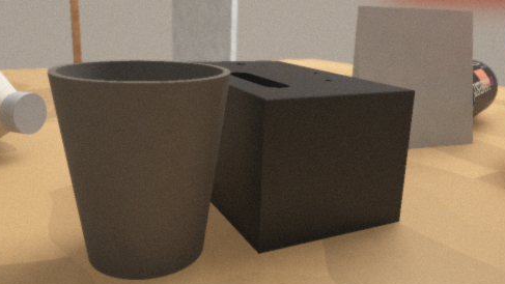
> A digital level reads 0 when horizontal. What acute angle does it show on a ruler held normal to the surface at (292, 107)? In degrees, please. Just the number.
0
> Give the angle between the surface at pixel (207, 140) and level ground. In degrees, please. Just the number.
82
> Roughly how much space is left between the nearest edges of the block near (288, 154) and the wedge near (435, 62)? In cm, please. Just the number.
6.2
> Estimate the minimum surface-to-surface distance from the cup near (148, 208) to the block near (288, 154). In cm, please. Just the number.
1.0
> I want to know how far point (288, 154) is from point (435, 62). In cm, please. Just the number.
24.3
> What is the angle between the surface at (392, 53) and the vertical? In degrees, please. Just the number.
11
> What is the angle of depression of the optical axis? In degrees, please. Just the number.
16
